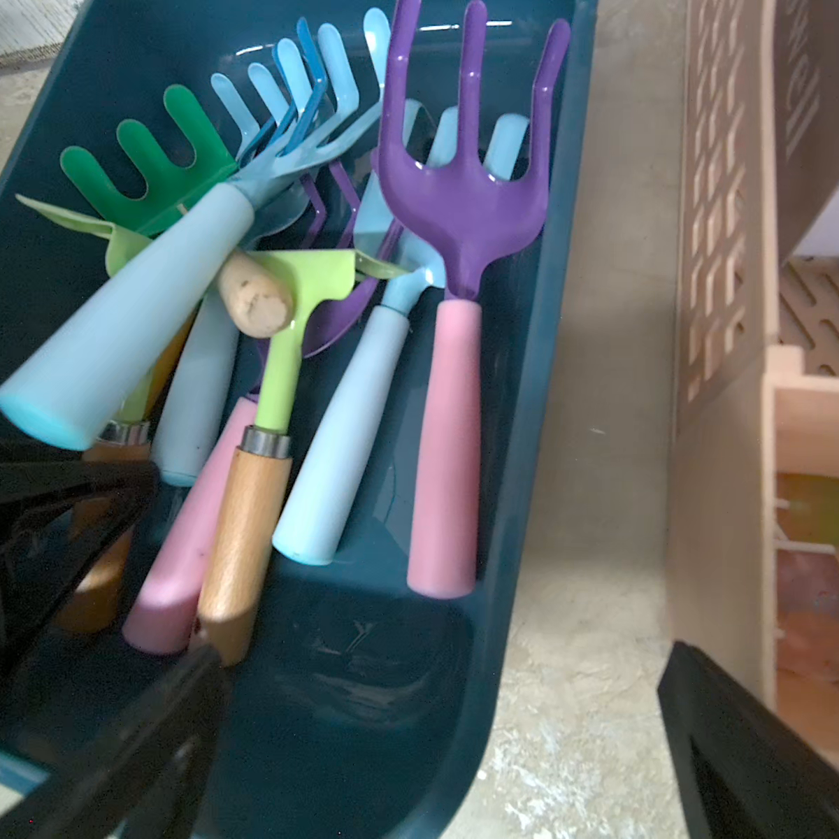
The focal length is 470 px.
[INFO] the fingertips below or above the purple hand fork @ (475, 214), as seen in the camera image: below
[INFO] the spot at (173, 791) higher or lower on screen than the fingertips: lower
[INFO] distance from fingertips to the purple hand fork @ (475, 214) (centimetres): 17
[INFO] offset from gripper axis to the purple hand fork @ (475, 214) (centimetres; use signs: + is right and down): [1, -7]
